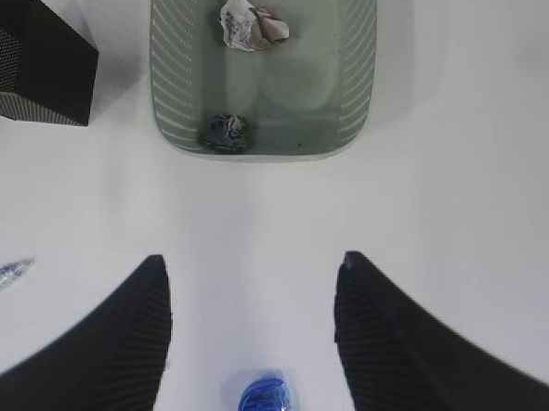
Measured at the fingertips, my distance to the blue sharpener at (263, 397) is 280 mm.
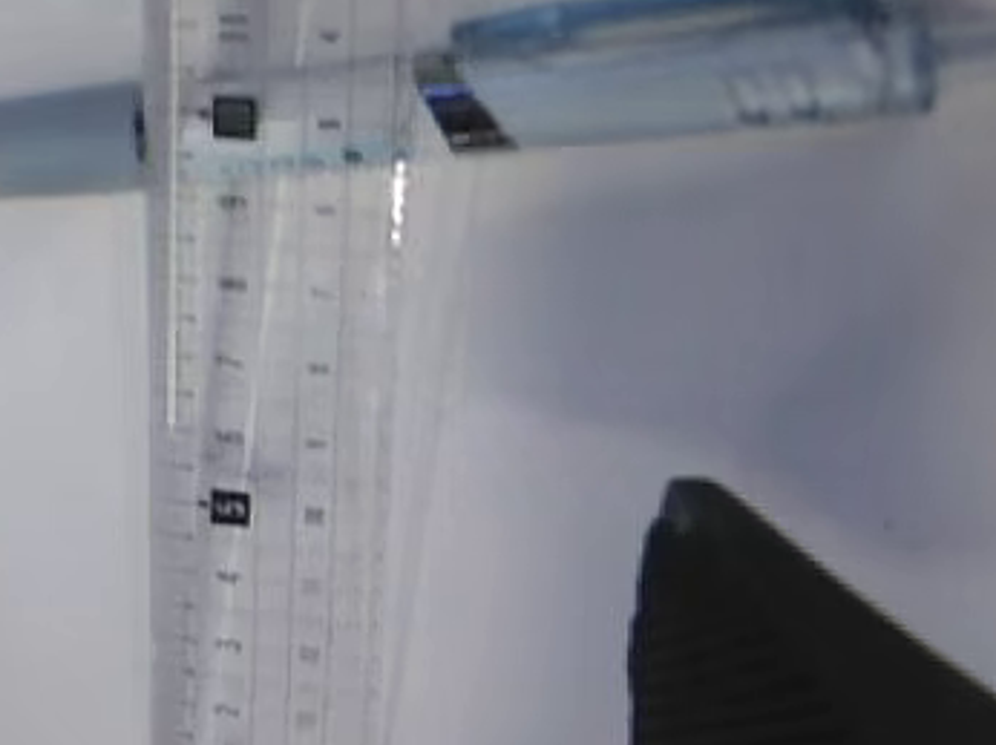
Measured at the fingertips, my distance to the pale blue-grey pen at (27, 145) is 66 mm.
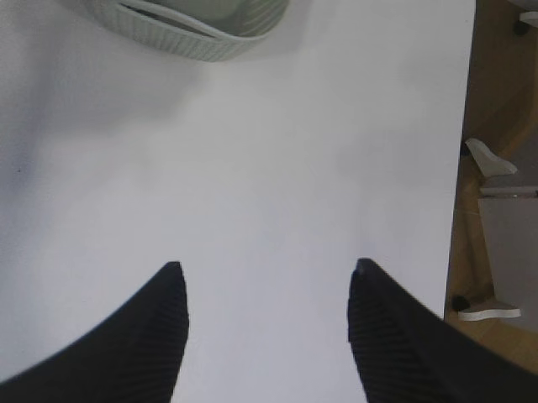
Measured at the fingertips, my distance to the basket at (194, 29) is 212 mm.
